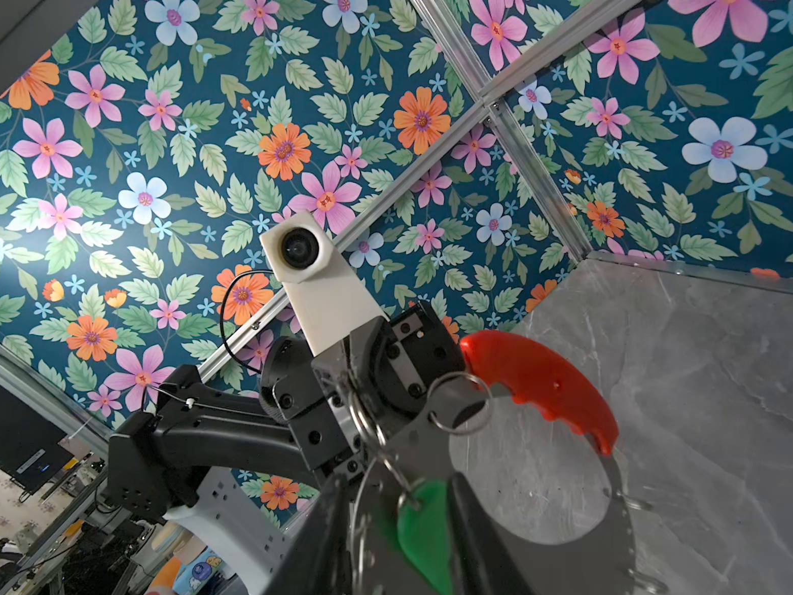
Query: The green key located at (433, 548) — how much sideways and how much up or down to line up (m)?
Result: Aiming the tool tip at the green key located at (433, 548) without moving forward requires 0.013 meters to the right and 0.022 meters down.
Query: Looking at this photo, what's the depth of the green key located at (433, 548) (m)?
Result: In camera coordinates, the green key located at (433, 548) has a depth of 0.103 meters.
